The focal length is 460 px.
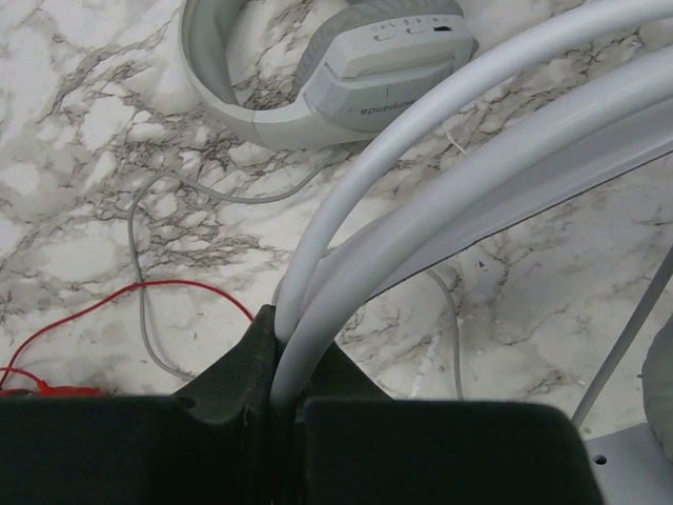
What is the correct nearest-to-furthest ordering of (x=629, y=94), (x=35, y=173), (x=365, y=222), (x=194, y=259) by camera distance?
(x=629, y=94) < (x=365, y=222) < (x=194, y=259) < (x=35, y=173)

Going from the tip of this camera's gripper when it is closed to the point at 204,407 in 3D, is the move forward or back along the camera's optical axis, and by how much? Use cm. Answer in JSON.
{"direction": "back", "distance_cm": 8.2}

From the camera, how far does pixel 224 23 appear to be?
1.168 feet

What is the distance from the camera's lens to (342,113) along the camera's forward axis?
29.0 centimetres

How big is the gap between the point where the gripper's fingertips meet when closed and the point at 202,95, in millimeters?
225

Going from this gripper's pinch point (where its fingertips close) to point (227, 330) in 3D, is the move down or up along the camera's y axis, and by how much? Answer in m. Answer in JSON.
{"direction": "down", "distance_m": 0.046}

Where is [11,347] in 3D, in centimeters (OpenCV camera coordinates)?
(-31.4, 9.2, 42.1)

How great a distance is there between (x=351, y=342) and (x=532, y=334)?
5.34 inches

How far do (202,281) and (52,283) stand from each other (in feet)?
0.505

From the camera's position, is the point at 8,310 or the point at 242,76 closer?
the point at 242,76

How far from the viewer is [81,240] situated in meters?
0.408

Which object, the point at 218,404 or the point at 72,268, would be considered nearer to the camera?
the point at 218,404

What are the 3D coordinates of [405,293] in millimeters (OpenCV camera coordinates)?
(53, 31, 357)

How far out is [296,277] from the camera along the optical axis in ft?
0.347

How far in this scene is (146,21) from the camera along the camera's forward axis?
15.65 inches

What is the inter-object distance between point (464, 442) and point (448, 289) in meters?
0.330

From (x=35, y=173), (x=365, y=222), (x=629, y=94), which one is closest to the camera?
(x=629, y=94)

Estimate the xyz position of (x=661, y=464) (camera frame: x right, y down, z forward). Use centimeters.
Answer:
(11.4, 7.4, 16.2)

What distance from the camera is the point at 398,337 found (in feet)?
1.176

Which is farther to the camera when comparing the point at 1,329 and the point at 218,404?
the point at 1,329

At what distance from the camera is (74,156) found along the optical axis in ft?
1.343

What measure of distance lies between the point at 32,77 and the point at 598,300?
526mm

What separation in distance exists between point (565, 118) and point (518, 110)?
30.7cm

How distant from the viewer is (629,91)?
0.063 meters

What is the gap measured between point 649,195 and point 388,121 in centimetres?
19.3

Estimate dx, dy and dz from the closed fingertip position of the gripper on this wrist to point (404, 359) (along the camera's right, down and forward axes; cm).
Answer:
(6.7, 6.3, 20.9)

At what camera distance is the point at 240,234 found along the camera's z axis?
38.1cm
